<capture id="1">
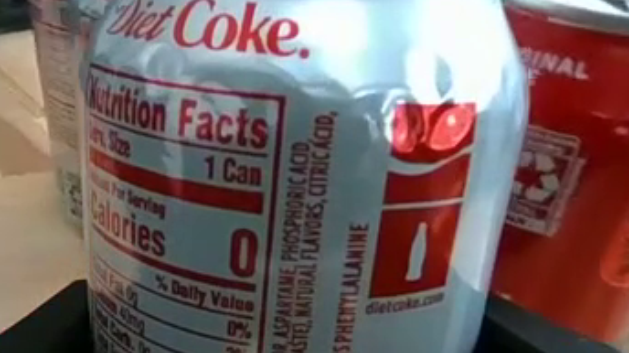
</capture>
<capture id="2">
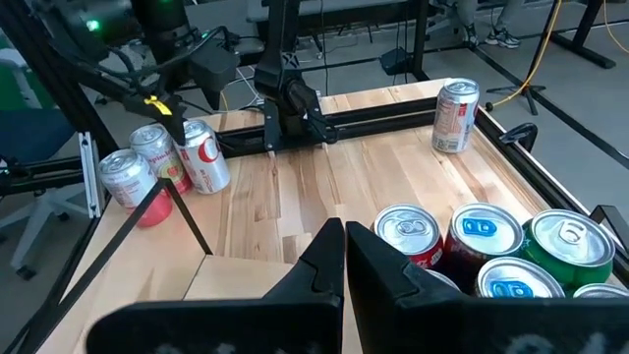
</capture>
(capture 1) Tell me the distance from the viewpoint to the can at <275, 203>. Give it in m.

0.064 metres.

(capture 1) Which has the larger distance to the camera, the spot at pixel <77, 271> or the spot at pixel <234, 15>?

The spot at pixel <77, 271>.

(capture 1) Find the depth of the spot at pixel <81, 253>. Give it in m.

0.218 metres.

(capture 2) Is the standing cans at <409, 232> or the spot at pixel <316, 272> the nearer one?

The spot at pixel <316, 272>.

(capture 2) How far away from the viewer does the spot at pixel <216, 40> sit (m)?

0.430 metres.

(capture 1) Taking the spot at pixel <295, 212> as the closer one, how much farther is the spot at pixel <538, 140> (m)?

0.051 metres.

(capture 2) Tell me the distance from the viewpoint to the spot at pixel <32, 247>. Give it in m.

1.626 metres.

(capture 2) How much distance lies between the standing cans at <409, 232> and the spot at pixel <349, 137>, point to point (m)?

0.412 metres.

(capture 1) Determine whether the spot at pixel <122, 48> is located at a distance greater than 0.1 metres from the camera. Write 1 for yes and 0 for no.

0

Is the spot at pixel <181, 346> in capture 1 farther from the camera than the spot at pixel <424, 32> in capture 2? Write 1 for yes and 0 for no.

0

